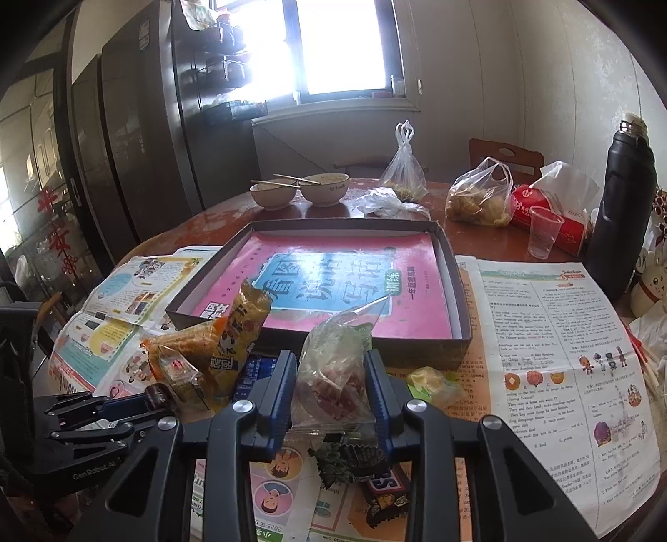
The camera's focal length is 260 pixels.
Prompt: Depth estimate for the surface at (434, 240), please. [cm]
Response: 33.7

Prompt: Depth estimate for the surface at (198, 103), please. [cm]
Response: 74.0

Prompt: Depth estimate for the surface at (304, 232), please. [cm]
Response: 39.8

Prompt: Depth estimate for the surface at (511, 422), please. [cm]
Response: 14.6

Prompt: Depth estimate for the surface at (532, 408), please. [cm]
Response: 15.0

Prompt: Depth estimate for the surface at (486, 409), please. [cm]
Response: 16.2

